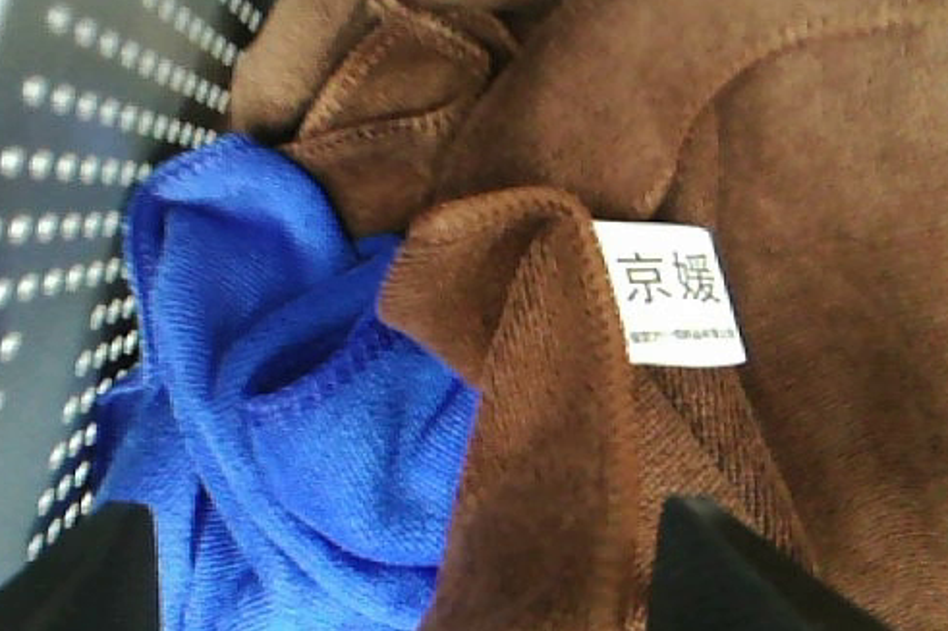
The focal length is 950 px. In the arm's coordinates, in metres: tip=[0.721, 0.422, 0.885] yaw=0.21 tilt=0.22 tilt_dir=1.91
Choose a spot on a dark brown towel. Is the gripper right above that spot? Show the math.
Dark brown towel: pixel (734, 112)
Where the gripper would land: (405, 427)
Error right in the picture ≈ 0.062 m
Error up in the picture ≈ 0.061 m
Picture right, in the arm's axes = (cos(yaw), sin(yaw)) = (cos(0.21), sin(0.21)) = (0.978, 0.208)
Picture up, in the arm's axes = (-sin(yaw), cos(yaw)) = (-0.208, 0.978)
Move = error right × picture right + error up × picture up = 0.062 × (0.978, 0.208) + 0.061 × (-0.208, 0.978) = (0.048, 0.073) m
New position = tip + move = (0.721, 0.422) + (0.048, 0.073) = (0.769, 0.495) m
Distance to move = √(0.048² + 0.073²) = 0.087 m
Lined up (within 0.02 m)? 0.087 ≥ 0.02, so no
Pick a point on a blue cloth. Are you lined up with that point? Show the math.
Blue cloth: pixel (290, 400)
Where the gripper would land: (405, 427)
Error right in the picture ≈ -0.021 m
Error up in the picture ≈ 0.008 m
Picture right, in the arm's axes = (cos(yaw), sin(yaw)) = (cos(0.21), sin(0.21)) = (0.978, 0.208)
Picture up, in the arm's axes = (-sin(yaw), cos(yaw)) = (-0.208, 0.978)
Move = error right × picture right + error up × picture up = -0.021 × (0.978, 0.208) + 0.008 × (-0.208, 0.978) = (-0.022, 0.003) m
New position = tip + move = (0.721, 0.422) + (-0.022, 0.003) = (0.699, 0.425) m
Distance to move = √((-0.022)² + 0.003²) = 0.022 m
Lined up (within 0.02 m)? 0.022 ≥ 0.02, so no
